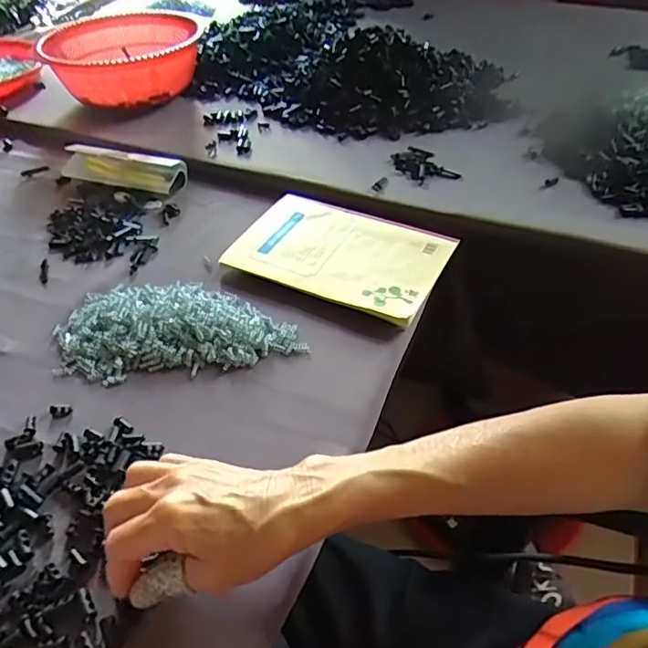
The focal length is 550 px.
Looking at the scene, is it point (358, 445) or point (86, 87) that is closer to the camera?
point (358, 445)

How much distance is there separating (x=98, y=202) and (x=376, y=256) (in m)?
0.352

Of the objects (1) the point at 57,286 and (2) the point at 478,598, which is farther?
(1) the point at 57,286

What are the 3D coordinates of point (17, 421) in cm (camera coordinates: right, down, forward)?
(-24.2, 7.7, 43.6)

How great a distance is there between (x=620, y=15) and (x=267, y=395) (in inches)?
41.85

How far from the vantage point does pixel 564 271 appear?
587mm

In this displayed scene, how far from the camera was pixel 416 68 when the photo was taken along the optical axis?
0.779 metres

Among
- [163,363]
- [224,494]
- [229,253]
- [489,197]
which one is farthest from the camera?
[489,197]

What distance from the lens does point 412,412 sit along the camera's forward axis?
3.125 feet

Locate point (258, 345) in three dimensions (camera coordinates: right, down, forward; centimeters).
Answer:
(-5.7, 1.9, 47.9)

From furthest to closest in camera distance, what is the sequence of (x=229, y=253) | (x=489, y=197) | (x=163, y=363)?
1. (x=489, y=197)
2. (x=229, y=253)
3. (x=163, y=363)

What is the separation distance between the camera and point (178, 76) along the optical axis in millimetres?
848

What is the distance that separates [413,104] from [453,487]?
23.94 inches

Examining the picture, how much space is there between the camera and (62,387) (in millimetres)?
462

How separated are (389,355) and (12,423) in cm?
30.8

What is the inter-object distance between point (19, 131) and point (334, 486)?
78.8 cm

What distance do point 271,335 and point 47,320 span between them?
218mm

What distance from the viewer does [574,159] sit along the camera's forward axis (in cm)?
65.7

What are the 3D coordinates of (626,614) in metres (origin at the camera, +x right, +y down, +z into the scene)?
(0.197, 0.189, 0.359)

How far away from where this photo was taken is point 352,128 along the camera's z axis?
2.463ft

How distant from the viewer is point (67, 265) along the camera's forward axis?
0.587m

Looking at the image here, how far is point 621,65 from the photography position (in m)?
0.942

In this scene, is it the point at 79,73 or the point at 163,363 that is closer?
the point at 163,363
